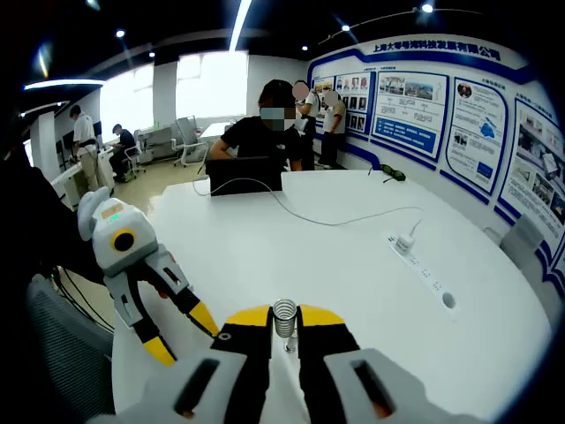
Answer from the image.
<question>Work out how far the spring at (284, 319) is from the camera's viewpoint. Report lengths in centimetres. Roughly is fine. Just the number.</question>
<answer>11</answer>
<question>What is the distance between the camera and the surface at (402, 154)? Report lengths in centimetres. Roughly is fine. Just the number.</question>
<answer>197</answer>
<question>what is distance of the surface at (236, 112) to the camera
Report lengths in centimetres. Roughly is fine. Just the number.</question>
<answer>381</answer>
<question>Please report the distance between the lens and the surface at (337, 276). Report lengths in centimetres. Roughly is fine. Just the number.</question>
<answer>31</answer>
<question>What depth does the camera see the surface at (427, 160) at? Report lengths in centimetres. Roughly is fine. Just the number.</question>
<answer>161</answer>
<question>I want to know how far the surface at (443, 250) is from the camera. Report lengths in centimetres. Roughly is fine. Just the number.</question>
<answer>37</answer>
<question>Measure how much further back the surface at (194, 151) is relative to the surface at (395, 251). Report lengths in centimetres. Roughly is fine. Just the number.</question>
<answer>165</answer>
